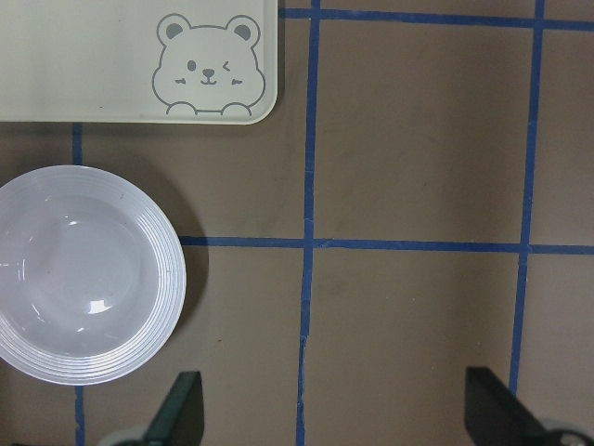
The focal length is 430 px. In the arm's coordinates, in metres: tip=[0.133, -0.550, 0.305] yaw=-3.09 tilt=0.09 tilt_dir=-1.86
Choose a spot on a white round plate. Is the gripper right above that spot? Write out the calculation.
White round plate: pixel (94, 267)
Where the gripper would land: (302, 269)
Gap right in the picture ≈ -0.222 m
Gap up in the picture ≈ 0.008 m
Picture right, in the arm's axes = (cos(yaw), sin(yaw)) = (cos(-3.09), sin(-3.09)) = (-0.999, -0.052)
Picture up, in the arm's axes = (-sin(yaw), cos(yaw)) = (0.052, -0.999)
Move = gap right × picture right + gap up × picture up = -0.222 × (-0.999, -0.052) + 0.008 × (0.052, -0.999) = (0.222, 0.004) m
New position = tip + move = (0.133, -0.550) + (0.222, 0.004) = (0.355, -0.546) m
Length of the move = √(0.222² + 0.004²) = 0.222 m
Lined up (within 0.02 m)? 0.222 ≥ 0.02, so no
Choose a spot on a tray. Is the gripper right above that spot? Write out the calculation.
Tray: pixel (106, 60)
Where the gripper would land: (302, 269)
Gap right in the picture ≈ -0.197 m
Gap up in the picture ≈ 0.221 m
Picture right, in the arm's axes = (cos(yaw), sin(yaw)) = (cos(-3.09), sin(-3.09)) = (-0.999, -0.052)
Picture up, in the arm's axes = (-sin(yaw), cos(yaw)) = (0.052, -0.999)
Move = gap right × picture right + gap up × picture up = -0.197 × (-0.999, -0.052) + 0.221 × (0.052, -0.999) = (0.208, -0.211) m
New position = tip + move = (0.133, -0.550) + (0.208, -0.211) = (0.341, -0.761) m
Length of the move = √(0.208² + (-0.211)²) = 0.296 m
Lined up (within 0.02 m)? 0.296 ≥ 0.02, so no
